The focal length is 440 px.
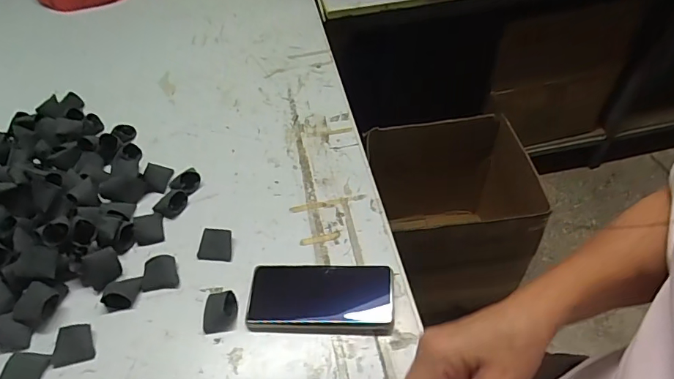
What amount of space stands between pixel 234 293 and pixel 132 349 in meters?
0.121

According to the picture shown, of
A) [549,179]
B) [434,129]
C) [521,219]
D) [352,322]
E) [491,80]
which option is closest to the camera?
[352,322]

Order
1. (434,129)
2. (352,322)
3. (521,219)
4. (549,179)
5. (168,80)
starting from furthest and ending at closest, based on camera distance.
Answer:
(549,179) → (434,129) → (521,219) → (168,80) → (352,322)

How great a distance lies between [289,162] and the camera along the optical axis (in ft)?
2.105

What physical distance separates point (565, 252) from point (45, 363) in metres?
1.379

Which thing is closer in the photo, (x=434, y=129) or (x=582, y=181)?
(x=434, y=129)

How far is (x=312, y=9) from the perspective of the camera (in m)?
0.917

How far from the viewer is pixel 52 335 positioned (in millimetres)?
500

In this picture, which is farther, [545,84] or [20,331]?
[545,84]

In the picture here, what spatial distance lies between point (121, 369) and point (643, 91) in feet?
4.987

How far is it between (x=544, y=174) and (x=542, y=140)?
0.188 meters

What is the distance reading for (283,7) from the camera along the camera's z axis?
2.899 feet

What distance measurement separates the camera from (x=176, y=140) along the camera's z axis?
0.686 metres

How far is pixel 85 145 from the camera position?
2.193 ft

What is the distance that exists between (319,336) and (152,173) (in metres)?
0.337

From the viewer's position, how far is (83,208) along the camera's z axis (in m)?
0.564

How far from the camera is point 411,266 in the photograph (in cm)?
105.2

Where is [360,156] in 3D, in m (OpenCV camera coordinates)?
(0.034, -0.049, 0.647)

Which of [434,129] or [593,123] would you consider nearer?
[434,129]

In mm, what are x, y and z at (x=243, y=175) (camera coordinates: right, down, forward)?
(-134, -20, 635)

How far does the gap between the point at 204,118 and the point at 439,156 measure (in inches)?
28.24

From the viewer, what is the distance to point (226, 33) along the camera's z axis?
0.866m

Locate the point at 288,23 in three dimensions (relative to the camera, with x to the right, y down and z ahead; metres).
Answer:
(-0.095, -0.327, 0.864)
